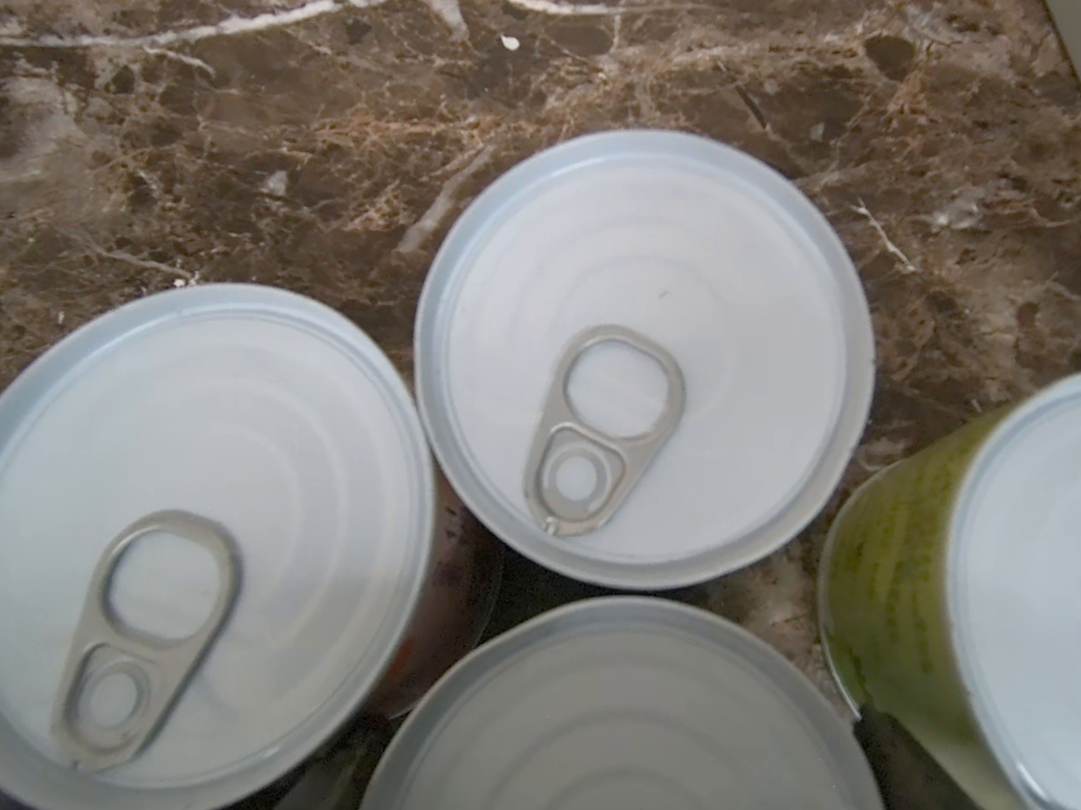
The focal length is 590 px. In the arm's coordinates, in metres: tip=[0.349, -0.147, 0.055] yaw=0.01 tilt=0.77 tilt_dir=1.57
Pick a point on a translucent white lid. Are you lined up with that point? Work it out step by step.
Translucent white lid: pixel (626, 751)
Where the gripper would land, going straight down: (616, 756)
Error right in the image: about 0.001 m
Error up in the image: about 0.005 m
Image right, in the arm's axes = (cos(yaw), sin(yaw)) = (cos(0.01), sin(0.01)) = (1.000, 0.010)
Image up, in the arm's axes = (-sin(yaw), cos(yaw)) = (-0.010, 1.000)
Move = error right * image right + error up * image up = 0.001 * (1.000, 0.010) + 0.005 * (-0.010, 1.000) = (0.001, 0.005) m
New position = tip + move = (0.349, -0.147) + (0.001, 0.005) = (0.350, -0.142) m
Distance to move = sqrt(0.001^2 + 0.005^2) = 0.005 m
Lined up (within 0.02 m)? 0.005 < 0.02, so yes
